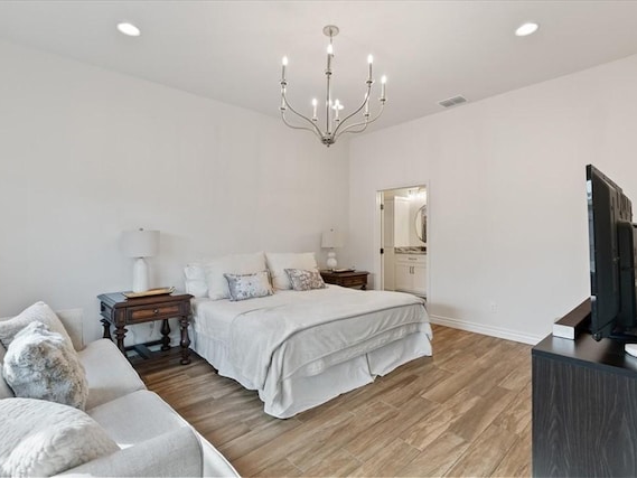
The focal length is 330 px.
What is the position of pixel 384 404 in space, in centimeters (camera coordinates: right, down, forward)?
(49, 123, 245)

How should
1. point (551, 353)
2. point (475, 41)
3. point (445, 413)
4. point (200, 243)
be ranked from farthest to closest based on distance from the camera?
point (200, 243) → point (475, 41) → point (445, 413) → point (551, 353)

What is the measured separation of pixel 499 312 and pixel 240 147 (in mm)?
3818

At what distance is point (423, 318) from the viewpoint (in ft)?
10.6

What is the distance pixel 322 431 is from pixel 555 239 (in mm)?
3079

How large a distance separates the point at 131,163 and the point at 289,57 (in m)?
1.96

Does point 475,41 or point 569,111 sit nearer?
point 475,41

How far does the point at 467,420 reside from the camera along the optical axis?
2217 mm

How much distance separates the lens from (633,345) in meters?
1.29

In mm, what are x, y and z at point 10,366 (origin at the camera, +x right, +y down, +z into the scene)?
(-1209, 503, 1352)

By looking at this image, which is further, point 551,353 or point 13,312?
point 13,312

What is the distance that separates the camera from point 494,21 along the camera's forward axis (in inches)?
98.5

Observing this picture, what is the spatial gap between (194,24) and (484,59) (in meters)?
2.57

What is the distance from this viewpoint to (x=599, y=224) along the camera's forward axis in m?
1.19

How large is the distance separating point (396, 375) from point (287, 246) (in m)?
2.47

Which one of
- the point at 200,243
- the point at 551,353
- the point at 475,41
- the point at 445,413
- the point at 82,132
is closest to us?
the point at 551,353

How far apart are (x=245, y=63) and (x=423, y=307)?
116 inches

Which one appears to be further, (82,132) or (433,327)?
(433,327)

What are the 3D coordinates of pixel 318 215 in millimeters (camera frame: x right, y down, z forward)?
(9, -369, 5226)

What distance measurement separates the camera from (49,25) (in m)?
2.69

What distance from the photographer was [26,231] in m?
3.00

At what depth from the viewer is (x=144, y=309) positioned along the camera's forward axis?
3.08 m

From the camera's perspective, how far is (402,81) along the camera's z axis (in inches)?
138
